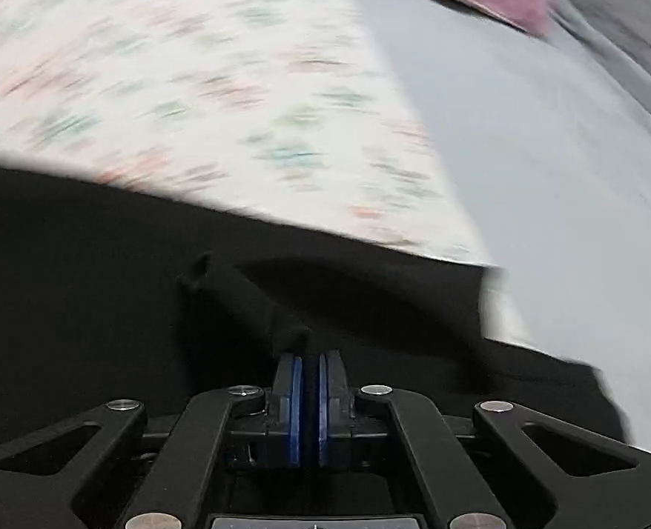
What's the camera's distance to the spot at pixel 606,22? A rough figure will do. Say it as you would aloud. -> eight hundred twenty-seven millimetres
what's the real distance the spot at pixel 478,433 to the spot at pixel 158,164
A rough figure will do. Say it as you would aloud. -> one hundred ninety-one millimetres
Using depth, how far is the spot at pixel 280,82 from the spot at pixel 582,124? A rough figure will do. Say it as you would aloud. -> three hundred seventy-five millimetres
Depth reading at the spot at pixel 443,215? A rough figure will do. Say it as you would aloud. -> three hundred seven millimetres
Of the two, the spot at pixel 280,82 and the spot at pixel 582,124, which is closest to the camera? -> the spot at pixel 280,82
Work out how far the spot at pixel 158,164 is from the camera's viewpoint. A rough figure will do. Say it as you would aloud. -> two hundred thirty-four millimetres
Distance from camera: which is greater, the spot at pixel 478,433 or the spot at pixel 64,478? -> the spot at pixel 478,433
